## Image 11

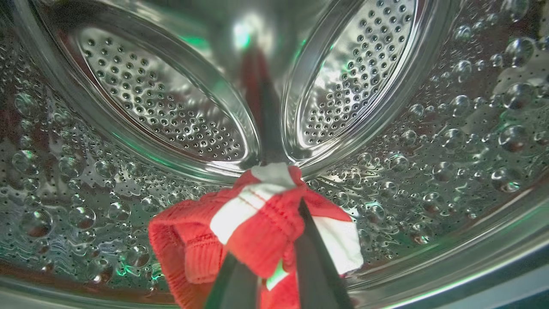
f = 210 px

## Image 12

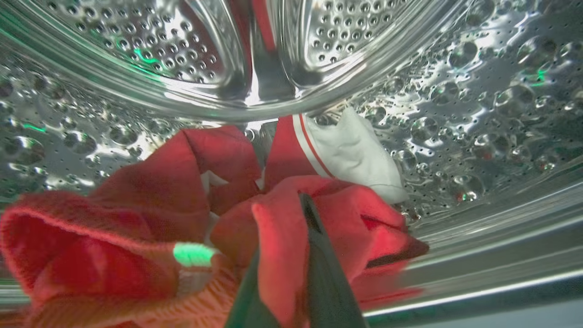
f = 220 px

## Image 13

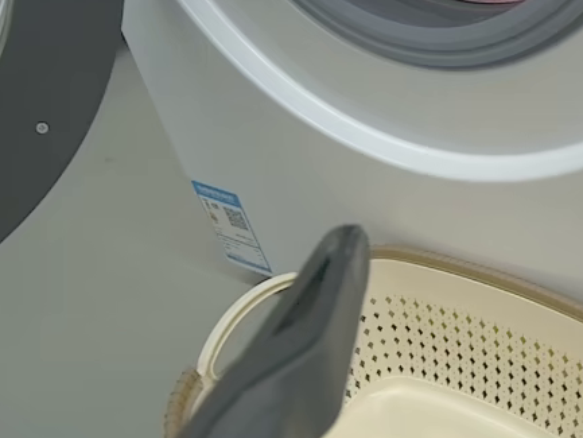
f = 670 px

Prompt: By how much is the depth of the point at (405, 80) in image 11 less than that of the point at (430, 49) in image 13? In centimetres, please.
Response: 13.5

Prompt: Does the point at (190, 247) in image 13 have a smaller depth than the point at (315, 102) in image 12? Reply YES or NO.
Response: NO

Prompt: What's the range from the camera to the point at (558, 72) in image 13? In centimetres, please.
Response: 35.1

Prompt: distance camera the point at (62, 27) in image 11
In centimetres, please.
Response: 20.9

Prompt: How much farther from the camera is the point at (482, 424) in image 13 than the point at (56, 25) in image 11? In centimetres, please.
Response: 30.7

